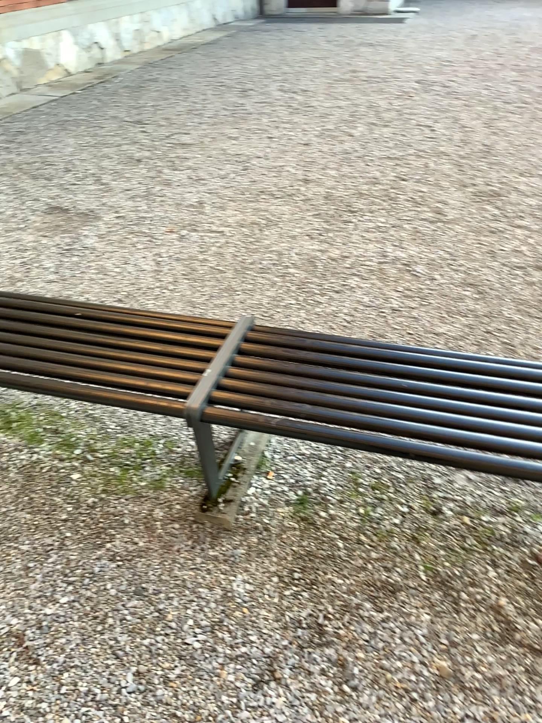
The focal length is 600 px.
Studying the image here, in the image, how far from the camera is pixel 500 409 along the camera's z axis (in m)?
1.65

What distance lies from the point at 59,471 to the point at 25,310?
601 millimetres

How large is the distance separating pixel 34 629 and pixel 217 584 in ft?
1.68

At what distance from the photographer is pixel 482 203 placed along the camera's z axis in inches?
166

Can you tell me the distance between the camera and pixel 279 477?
2096mm

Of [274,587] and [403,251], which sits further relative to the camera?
[403,251]

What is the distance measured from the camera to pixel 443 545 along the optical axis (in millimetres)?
1838

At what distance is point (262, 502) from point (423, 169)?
3850 millimetres

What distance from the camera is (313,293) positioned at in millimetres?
3213

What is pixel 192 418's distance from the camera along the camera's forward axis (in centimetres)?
168

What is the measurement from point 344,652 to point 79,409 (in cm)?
142

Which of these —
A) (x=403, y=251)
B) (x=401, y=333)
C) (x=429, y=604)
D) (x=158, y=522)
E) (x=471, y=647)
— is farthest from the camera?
(x=403, y=251)

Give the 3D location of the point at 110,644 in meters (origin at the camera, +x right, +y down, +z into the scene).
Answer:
(-0.43, 0.78, 1.60)

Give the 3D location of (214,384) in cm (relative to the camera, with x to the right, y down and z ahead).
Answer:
(-16, 9, 175)

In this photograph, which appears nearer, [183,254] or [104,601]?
[104,601]

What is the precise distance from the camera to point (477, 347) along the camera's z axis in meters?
2.73

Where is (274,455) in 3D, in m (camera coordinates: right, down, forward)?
(0.01, 0.37, 2.18)

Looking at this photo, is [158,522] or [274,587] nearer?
[274,587]

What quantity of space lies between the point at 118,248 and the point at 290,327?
4.79 feet

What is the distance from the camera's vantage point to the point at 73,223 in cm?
414

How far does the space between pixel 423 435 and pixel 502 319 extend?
1.61m

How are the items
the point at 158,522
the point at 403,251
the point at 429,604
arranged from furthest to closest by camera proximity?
the point at 403,251, the point at 158,522, the point at 429,604

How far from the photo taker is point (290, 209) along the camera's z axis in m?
4.27
